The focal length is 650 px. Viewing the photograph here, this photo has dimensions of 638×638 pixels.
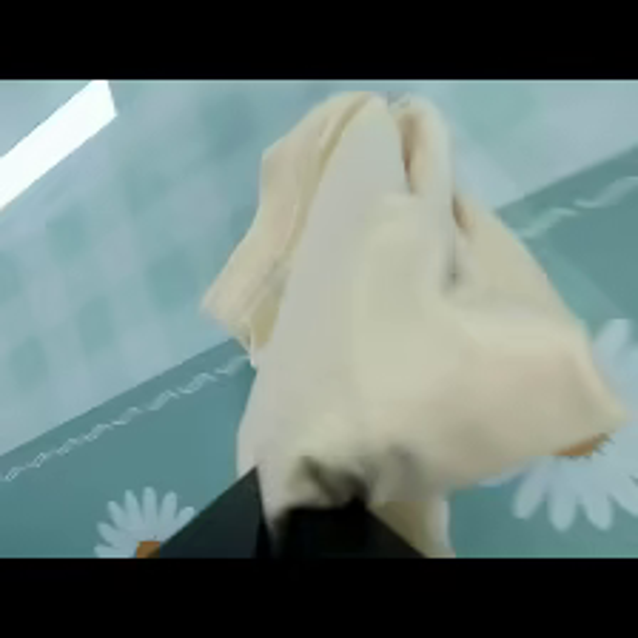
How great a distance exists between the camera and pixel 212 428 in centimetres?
46.7

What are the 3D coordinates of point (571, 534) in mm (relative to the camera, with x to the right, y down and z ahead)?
(161, 98, 359)

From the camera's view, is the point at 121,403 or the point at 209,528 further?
the point at 121,403

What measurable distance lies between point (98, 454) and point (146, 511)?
61 millimetres

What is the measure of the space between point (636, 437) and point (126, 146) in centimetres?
38.7

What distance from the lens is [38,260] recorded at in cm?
53.3

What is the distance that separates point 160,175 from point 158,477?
223mm

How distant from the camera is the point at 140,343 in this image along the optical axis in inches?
19.36

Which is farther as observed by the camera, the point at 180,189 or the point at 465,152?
the point at 180,189

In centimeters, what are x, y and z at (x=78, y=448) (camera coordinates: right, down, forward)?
(-15.9, 7.5, 52.5)

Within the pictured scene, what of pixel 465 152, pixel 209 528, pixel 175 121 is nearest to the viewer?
pixel 209 528

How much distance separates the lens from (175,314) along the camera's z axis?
0.476 metres

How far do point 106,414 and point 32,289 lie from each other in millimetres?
124

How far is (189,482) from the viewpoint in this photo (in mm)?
478

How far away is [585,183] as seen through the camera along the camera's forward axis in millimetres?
346

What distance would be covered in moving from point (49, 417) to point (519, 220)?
1.265 ft

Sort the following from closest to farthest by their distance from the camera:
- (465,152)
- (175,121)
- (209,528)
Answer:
1. (209,528)
2. (465,152)
3. (175,121)

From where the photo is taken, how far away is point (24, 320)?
1.782 ft

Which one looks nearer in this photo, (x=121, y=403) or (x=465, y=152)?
(x=465, y=152)

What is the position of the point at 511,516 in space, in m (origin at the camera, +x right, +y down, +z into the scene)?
(0.134, 0.092, 0.373)

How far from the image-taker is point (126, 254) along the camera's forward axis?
0.493 metres

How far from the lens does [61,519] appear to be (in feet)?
1.764

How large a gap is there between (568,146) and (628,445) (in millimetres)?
161
